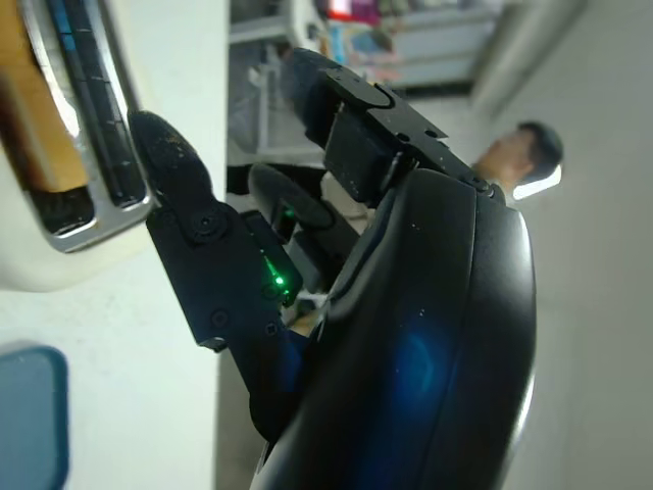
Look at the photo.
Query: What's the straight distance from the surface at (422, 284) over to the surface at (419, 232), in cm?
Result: 1.2 centimeters
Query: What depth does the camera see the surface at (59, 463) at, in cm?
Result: 28.6 centimeters
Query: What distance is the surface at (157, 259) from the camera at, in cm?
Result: 42.1 centimeters
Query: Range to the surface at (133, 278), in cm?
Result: 38.1 centimeters
